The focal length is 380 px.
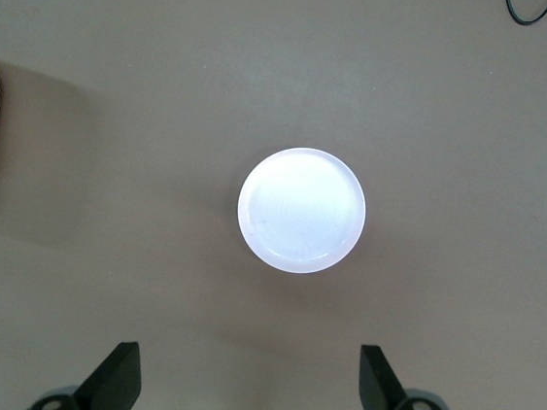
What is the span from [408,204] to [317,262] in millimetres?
161

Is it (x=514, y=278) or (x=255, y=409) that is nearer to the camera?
(x=514, y=278)

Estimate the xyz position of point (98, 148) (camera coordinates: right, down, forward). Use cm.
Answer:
(-26.2, -8.5, 56.8)

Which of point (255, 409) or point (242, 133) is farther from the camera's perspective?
point (255, 409)

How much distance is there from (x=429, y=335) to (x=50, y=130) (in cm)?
66.6

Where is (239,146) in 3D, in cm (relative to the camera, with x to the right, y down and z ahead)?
(-5.0, -8.6, 55.4)

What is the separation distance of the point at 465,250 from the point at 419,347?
0.17 meters

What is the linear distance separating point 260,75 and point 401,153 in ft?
0.75

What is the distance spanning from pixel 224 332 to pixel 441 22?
55.7 centimetres

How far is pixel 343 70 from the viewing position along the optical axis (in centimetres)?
52.8

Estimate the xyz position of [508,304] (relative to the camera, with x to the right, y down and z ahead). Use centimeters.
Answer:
(36.5, 15.5, 57.0)

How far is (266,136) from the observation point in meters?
0.55

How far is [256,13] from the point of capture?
0.52 meters

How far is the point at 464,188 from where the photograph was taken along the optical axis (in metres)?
0.54

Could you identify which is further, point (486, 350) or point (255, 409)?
point (255, 409)

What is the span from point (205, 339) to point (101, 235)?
0.23m

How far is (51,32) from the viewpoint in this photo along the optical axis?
0.54m

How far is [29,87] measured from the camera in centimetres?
55.8

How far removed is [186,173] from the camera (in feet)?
1.86

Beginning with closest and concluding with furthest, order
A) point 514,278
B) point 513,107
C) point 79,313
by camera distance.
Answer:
1. point 513,107
2. point 514,278
3. point 79,313

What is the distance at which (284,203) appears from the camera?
0.56m

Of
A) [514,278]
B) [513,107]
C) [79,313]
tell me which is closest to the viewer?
[513,107]

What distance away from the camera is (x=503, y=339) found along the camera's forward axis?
0.58m
